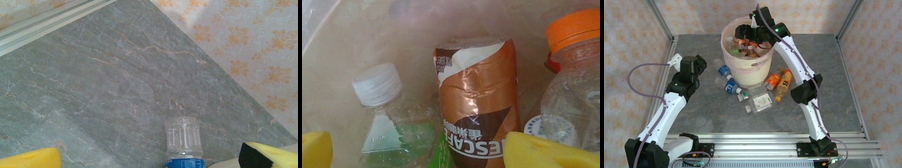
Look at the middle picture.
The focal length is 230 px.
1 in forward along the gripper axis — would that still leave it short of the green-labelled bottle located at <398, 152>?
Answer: Yes.
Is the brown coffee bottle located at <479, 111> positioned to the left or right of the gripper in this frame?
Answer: Right.
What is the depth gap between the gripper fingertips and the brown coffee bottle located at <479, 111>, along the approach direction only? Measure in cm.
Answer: About 4.9 cm.
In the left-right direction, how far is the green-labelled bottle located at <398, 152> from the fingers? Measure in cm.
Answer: Left: 1.3 cm.
